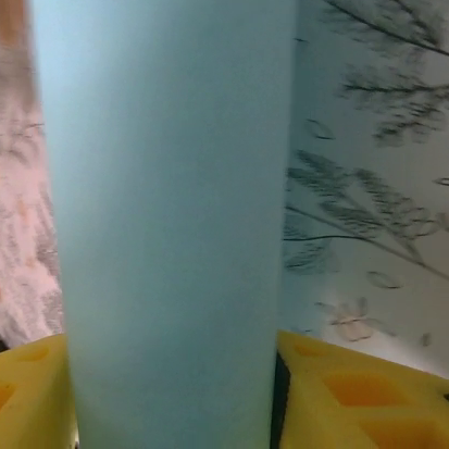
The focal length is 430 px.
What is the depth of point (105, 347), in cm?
6.8
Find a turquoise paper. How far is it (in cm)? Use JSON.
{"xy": [163, 24], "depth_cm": 5.3}
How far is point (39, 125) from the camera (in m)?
0.236
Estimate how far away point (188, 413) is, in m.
0.069
